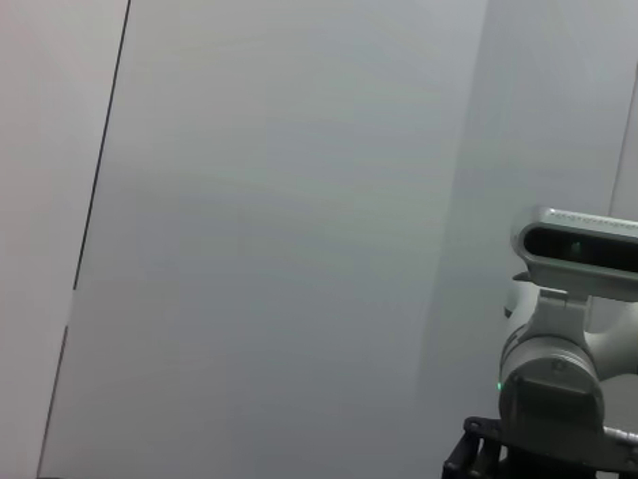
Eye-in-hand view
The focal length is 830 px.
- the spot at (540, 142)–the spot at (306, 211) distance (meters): 0.273
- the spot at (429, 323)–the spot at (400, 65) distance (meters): 0.289
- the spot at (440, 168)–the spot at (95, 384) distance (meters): 0.448
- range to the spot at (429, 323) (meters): 0.908
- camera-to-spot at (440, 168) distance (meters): 0.918
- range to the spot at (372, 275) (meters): 0.913
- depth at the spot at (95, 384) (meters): 0.922
